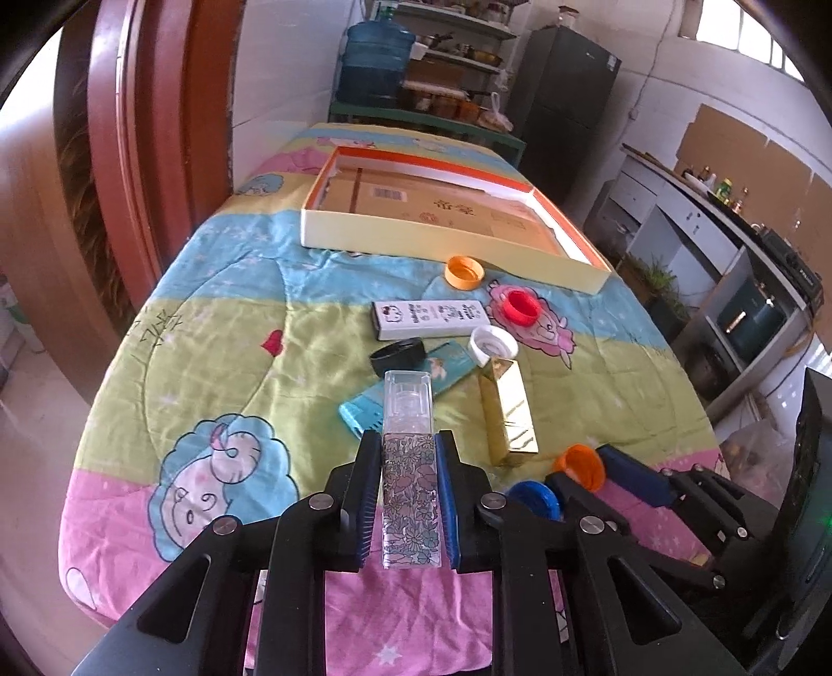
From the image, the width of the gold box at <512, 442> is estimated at 2.4 cm.
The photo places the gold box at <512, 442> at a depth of 14.6 cm.
